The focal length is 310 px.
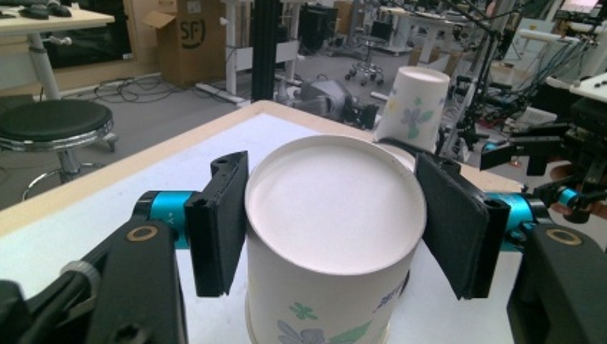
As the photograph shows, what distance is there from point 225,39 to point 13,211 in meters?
2.45

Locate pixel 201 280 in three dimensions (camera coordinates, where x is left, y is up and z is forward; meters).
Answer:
(0.026, -0.028, 0.079)

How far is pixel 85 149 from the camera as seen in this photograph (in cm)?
158.3

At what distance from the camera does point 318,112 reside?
2.06 m

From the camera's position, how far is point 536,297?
0.07 meters

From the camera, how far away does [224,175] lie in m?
0.09

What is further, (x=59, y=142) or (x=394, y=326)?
(x=59, y=142)

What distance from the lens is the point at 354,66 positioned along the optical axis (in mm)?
3387

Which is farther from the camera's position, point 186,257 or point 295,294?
point 186,257

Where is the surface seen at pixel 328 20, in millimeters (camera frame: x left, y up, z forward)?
(-303, 1844, 3780)

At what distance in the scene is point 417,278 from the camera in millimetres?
343

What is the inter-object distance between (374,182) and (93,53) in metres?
2.81

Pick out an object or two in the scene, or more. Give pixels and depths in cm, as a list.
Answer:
- cup (329, 235): 8.6 cm

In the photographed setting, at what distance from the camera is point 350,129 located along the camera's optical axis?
678mm

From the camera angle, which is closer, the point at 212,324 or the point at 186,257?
the point at 212,324

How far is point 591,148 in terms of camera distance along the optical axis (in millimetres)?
302

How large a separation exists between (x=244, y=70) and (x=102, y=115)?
1.59 meters

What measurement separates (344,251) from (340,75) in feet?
11.05
